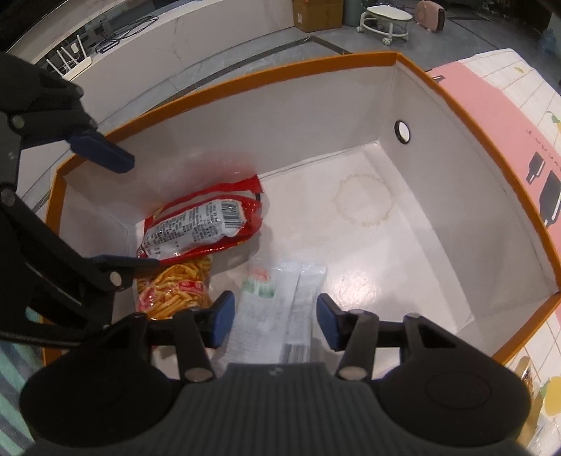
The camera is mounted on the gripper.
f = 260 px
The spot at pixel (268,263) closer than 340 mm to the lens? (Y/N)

Y

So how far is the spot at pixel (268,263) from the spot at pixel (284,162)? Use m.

0.091 m

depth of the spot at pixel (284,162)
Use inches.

9.0 in

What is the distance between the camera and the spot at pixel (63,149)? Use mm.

962 mm

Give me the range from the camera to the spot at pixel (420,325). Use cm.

7.9 cm

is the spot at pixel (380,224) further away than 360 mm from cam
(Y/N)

N

